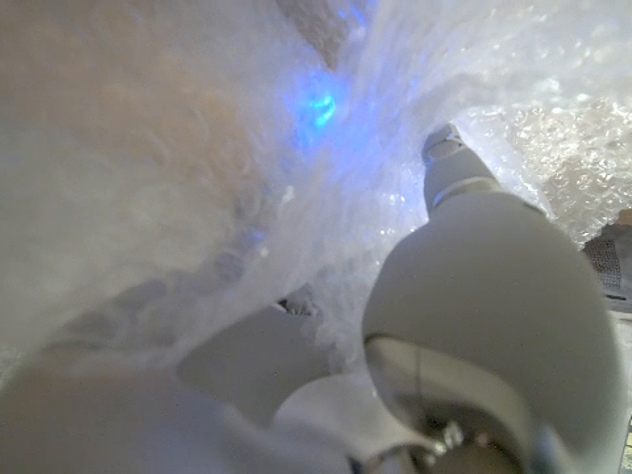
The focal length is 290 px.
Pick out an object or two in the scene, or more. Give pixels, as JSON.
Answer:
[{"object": "wrap", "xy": [183, 171]}]

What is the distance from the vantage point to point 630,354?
0.522 m

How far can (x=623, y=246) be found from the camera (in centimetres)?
55.9

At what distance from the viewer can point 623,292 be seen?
536mm

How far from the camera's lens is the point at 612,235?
574 mm
